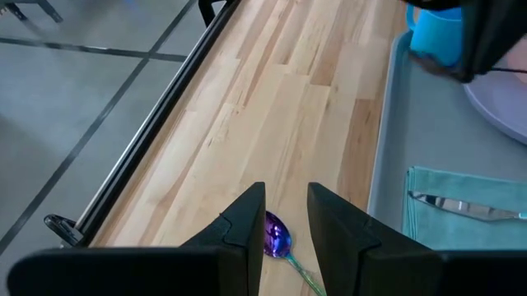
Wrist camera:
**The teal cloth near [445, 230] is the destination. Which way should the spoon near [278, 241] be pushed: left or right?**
right

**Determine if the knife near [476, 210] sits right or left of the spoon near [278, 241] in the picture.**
right

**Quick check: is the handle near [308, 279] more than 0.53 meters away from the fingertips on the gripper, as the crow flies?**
No.

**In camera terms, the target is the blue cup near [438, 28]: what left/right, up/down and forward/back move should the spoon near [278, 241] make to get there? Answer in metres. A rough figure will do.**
0.23 to the right, then 0.28 up, then 0.05 forward

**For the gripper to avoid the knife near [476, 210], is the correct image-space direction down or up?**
up

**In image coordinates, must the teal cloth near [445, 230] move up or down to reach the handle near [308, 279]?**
down

